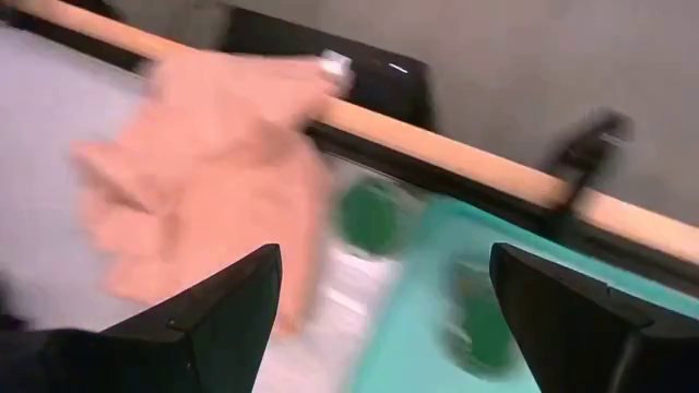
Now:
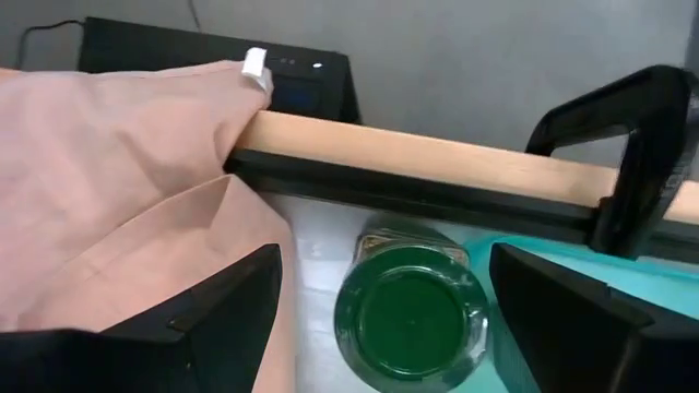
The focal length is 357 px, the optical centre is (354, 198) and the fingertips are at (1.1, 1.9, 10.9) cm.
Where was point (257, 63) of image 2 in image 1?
[335, 64]
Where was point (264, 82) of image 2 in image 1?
[341, 78]
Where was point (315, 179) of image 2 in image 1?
[358, 150]
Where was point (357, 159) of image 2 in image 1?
[391, 142]
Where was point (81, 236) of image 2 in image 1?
[207, 155]
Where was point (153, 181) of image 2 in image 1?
[255, 131]
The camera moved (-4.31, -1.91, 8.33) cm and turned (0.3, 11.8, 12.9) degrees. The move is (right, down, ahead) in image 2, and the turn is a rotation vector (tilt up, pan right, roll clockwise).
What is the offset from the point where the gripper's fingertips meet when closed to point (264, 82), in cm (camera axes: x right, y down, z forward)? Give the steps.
Same point in image 1: (341, 78)
Lens distortion: small
With the camera's turn undone = (341, 78) rotated by (-0.3, -11.8, -12.9) degrees = (239, 90)
Disparity in x = 239 − 264 = -25 px
Pixels from centre = 239 − 354 = -115 px
Depth = (focal length × move right − pixels from centre × move ahead) / disparity = (357 × (-4.31) − (-115) × 8.33) / (-25) = (-1538.67 − (-957.95)) / (-25) = -580.72 / (-25) = 23.2 cm
Right of the camera = (x − centre x) × depth / focal length = (264 − 354) × 23.2 / 357 = -5.8 cm
Down from the camera = (y − centre y) × depth / focal length = (82 − 198) × 23.2 / 357 = -7.5 cm
Offset = (right, down, depth) − fingertips = (-5.8, -7.5, 23.2) − (1.1, 1.9, 10.9) = (-6.9, -9.4, 12.3) cm
Between the fingers? no
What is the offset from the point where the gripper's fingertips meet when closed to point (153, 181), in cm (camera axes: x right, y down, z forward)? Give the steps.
Same point in image 1: (255, 131)
Lens distortion: small
With the camera's turn undone = (255, 131) rotated by (-0.3, -11.8, -12.9) degrees = (157, 162)
Disparity in y = 162 − 181 = -19 px
Pixels from centre = 162 − 198 = -36 px
Depth = (focal length × move down − pixels from centre × move ahead) / disparity = (357 × (-1.91) − (-36) × 8.33) / (-19) = (-681.87 − (-299.88)) / (-19) = -381.99 / (-19) = 20.1 cm
Right of the camera ≈ -11.5 cm
Down from the camera ≈ -1.0 cm
Offset = (right, down, depth) − fingertips = (-11.5, -1.0, 20.1) − (1.1, 1.9, 10.9) = (-12.6, -2.9, 9.2) cm
Between the fingers? no
